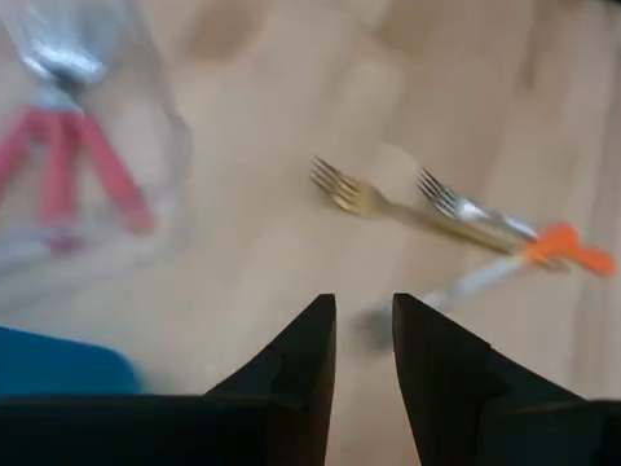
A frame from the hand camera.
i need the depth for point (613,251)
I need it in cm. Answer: I'd say 33.6 cm.
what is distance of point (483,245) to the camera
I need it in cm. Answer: Maybe 32.1 cm.
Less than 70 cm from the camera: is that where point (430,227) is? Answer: Yes
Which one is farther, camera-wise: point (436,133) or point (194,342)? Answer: It would be point (436,133).
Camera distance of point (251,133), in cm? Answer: 33.1 cm or so.
